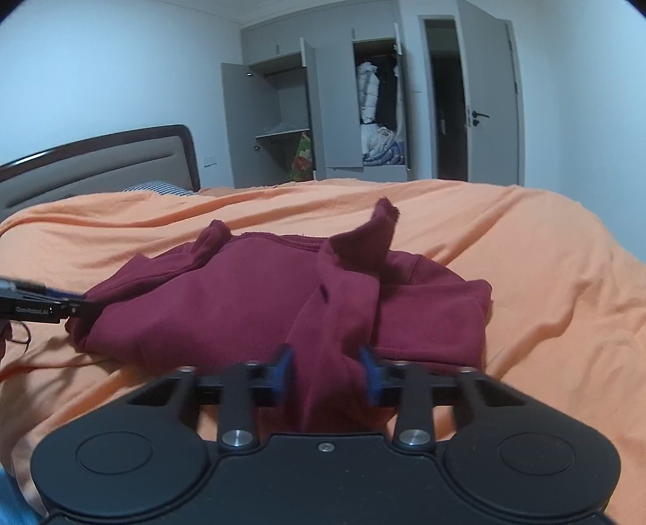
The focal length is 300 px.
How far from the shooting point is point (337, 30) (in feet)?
7.303

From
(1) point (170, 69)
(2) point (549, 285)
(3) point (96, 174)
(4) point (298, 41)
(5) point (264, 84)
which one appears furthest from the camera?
(5) point (264, 84)

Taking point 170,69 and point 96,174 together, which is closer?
point 96,174

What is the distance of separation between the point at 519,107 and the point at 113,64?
341.2 cm

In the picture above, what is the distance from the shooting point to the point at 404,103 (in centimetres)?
240.6

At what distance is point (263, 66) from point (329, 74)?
896 millimetres

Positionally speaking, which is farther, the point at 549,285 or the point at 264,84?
the point at 264,84

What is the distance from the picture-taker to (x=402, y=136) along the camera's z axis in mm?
2578

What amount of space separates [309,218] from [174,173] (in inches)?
76.09

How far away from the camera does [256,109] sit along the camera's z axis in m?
3.002

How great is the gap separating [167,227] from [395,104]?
2.667 meters

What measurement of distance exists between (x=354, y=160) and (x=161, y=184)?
183.9cm

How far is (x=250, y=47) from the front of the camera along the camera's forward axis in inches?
100.91

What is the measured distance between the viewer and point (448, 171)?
324.8 centimetres

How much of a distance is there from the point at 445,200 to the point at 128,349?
23.39 inches

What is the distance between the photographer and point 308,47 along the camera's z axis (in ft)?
7.215

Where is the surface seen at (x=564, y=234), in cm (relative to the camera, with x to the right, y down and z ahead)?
(37.4, -6.5, 35.7)

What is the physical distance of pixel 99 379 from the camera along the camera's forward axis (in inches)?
7.64

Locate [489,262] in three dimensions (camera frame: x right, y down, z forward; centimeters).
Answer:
(20.4, -1.7, 33.5)

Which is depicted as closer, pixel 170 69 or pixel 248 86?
pixel 170 69

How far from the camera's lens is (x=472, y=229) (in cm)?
42.1

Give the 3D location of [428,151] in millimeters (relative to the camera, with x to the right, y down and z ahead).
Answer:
(963, -1173, 2534)

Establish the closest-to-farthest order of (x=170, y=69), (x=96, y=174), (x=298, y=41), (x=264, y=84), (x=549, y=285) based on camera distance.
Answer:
(x=549, y=285)
(x=96, y=174)
(x=170, y=69)
(x=298, y=41)
(x=264, y=84)
